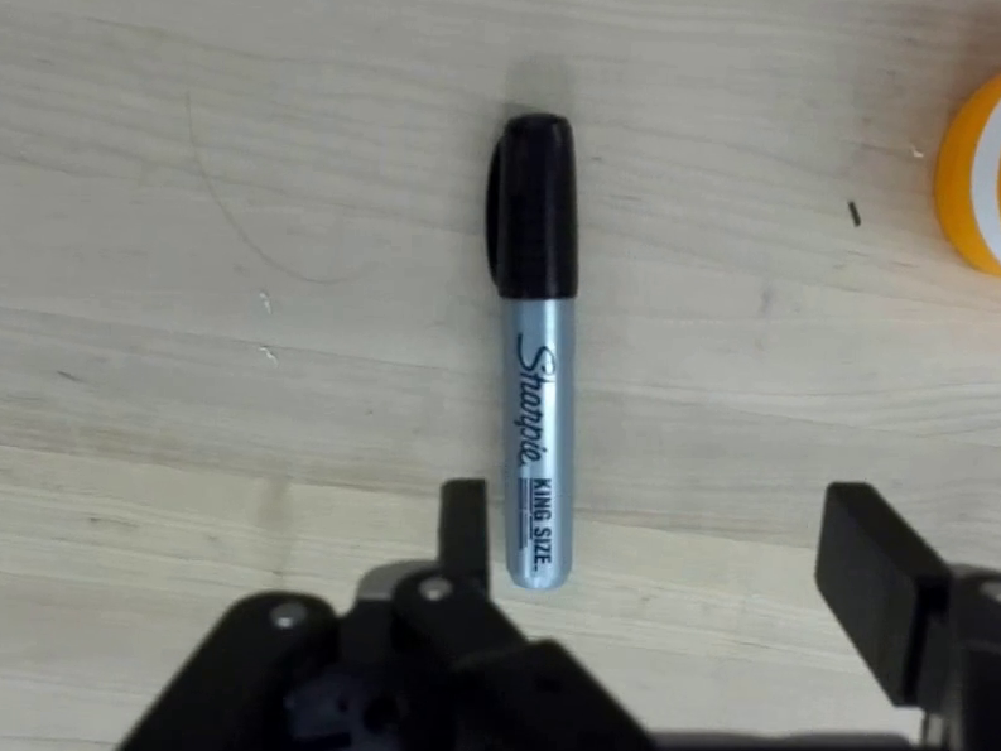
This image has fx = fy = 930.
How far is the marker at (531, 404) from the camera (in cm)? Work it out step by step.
True size ≈ 14.0 cm
Opposite edges: (531, 112), (531, 588)
Size in pixels = 588 - 112 = 476 px
Distance = focal length · true size / size in pixels = 930 · 14.0 / 476 = 27.4 cm
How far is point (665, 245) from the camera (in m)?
0.279
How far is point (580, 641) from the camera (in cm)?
30.9
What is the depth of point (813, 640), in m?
0.312
